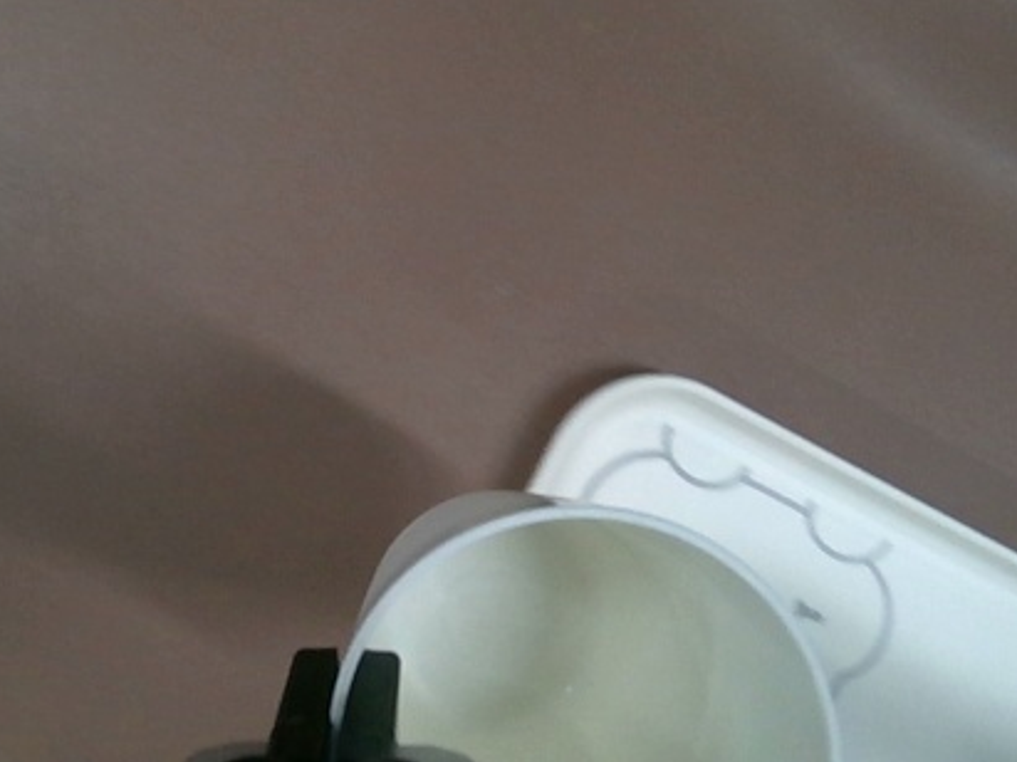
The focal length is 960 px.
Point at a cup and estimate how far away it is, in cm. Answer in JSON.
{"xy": [580, 642], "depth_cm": 21.7}
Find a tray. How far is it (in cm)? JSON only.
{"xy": [1008, 708], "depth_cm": 29.0}
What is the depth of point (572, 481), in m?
0.277
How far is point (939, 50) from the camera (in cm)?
29.0
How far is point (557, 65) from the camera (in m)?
0.281
